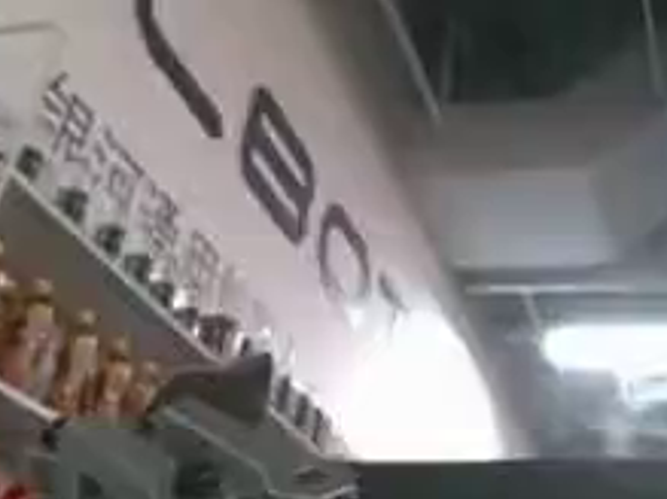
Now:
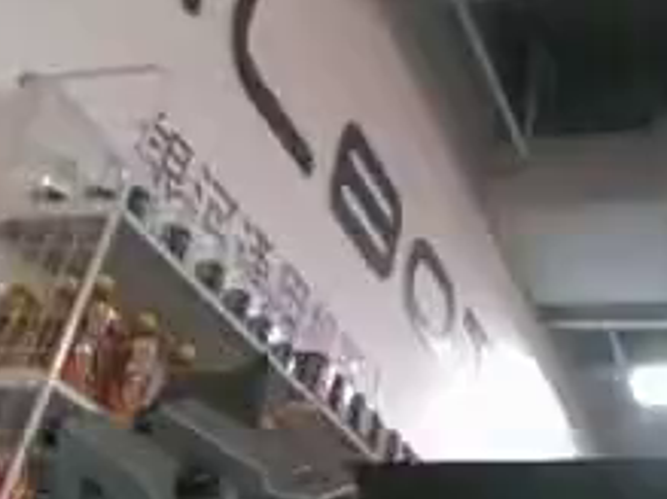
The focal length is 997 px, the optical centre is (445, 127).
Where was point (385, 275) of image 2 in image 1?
[297, 240]
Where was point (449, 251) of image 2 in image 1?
[363, 215]
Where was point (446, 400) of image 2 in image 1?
[359, 366]
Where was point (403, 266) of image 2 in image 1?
[316, 231]
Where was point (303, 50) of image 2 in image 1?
[209, 11]
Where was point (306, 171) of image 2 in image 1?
[214, 134]
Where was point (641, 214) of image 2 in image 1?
[552, 178]
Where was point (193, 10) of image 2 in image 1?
out of view
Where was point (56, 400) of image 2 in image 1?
out of view
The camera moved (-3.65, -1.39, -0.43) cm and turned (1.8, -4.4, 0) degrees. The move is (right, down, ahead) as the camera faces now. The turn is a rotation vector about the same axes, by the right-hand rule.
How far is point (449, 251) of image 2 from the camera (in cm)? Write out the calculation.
Match in image 1: (363, 215)
Lens distortion: small
Without the rotation = (363, 215) rotated by (-1.8, 4.4, 0) degrees = (440, 246)
Disparity in x = 440 - 449 = -9 px, too small to triangulate
Depth ≈ 373.2 cm
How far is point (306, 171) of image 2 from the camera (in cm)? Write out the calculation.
Match in image 1: (214, 134)
Lens distortion: small
Without the rotation = (214, 134) rotated by (-1.8, 4.4, 0) degrees = (293, 165)
Disparity in x = 293 - 306 = -13 px
Pixels from centre = 293 - 445 = -152 px
Depth = (focal length · move right - pixels from centre · move ahead) / disparity = (997 · (-3.65) - (-152) · (-0.43)) / (-13) = (-3639.05 - 65.36) / (-13) = -3704.41 / (-13) = 285.0 cm
